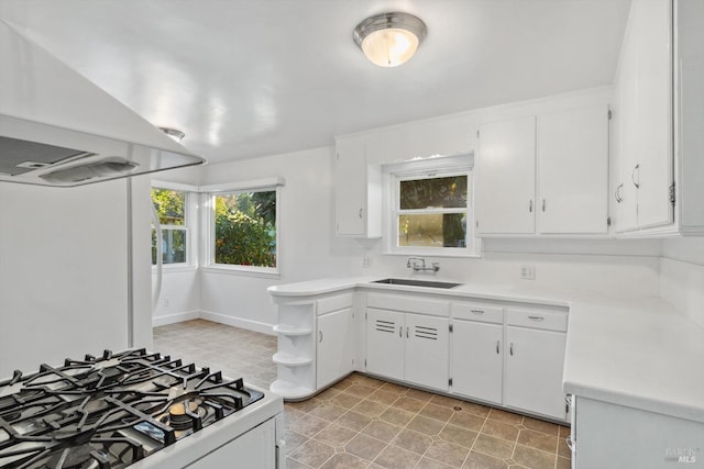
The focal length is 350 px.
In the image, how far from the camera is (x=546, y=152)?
8.88 feet

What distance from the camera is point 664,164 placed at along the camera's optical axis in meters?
1.08

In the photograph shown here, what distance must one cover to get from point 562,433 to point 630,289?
1.17 meters

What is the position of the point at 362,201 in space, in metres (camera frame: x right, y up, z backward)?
(0.11, 0.34, -3.65)

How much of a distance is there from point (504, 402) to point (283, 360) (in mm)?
1737

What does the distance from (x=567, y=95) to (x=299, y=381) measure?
10.1ft

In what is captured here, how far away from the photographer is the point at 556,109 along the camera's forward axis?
2.68 metres

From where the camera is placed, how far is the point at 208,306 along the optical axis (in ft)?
17.9

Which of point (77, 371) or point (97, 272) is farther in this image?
point (97, 272)

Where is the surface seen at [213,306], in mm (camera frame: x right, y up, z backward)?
(-2108, -1108, -5387)

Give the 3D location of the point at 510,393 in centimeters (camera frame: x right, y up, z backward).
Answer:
(116, -117, -258)

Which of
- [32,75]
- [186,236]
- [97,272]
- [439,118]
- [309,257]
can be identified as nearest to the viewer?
[32,75]

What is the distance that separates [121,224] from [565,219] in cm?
291

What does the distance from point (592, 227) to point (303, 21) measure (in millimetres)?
2367

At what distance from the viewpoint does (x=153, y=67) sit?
2256mm

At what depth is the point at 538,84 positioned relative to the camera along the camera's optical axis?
2.50 metres

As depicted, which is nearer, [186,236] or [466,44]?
[466,44]

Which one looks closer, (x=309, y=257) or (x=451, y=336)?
(x=451, y=336)

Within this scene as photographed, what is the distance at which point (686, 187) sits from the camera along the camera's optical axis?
94 centimetres

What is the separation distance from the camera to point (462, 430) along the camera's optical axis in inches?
94.3

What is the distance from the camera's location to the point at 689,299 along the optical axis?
1894mm

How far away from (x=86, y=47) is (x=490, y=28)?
223 cm

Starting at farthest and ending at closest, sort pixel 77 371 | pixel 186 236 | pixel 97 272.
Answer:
pixel 186 236, pixel 97 272, pixel 77 371
